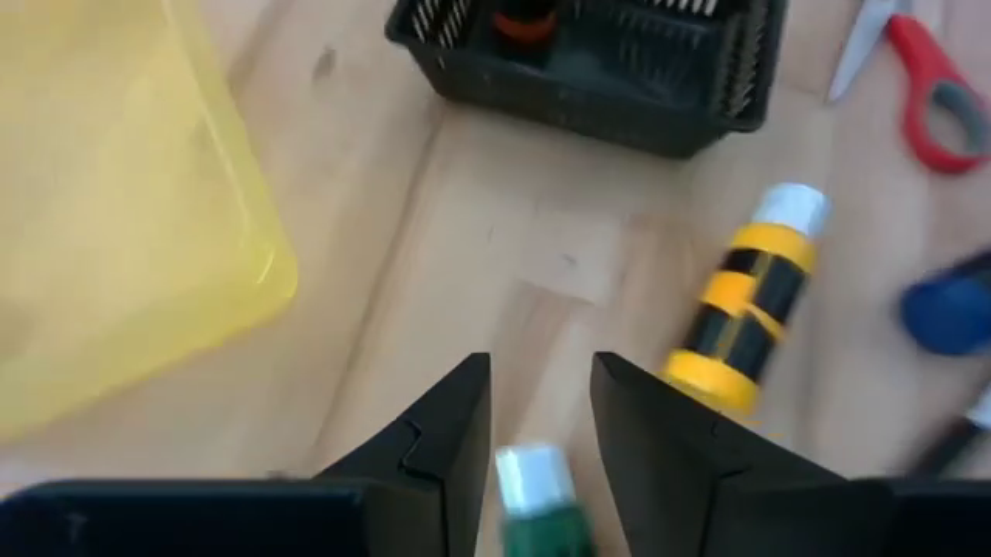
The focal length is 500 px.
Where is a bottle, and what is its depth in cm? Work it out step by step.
Pixel: (714, 369)
Edges: (716, 272), (790, 313)
Apparent size = √((790 − 716)² + (313 − 272)²) = 85 px
Physical size ≈ 3.1 cm
Depth = focal length × physical size ÷ apparent size = 500 × 3.1 ÷ 85 = 18.2 cm
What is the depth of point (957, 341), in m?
0.193
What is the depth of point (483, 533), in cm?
19.9
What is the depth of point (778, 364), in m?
0.215
